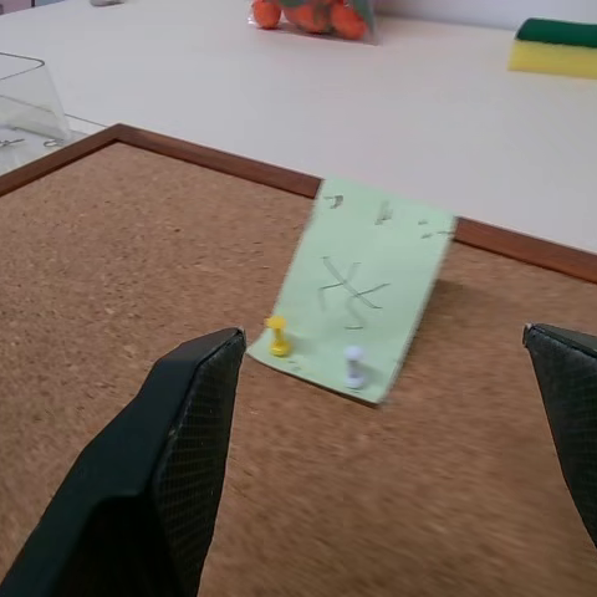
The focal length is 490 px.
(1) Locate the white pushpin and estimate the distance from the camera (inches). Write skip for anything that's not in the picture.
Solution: (x=355, y=365), 6 inches
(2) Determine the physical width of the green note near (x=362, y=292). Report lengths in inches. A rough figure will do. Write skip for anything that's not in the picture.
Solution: 2
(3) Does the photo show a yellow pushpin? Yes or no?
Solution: Yes
